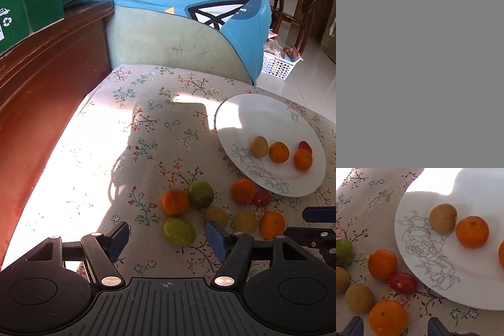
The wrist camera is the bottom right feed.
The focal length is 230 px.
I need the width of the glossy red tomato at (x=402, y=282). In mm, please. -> 19 mm
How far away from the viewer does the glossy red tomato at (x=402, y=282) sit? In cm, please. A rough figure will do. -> 21 cm
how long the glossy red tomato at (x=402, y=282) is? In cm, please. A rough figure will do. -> 3 cm
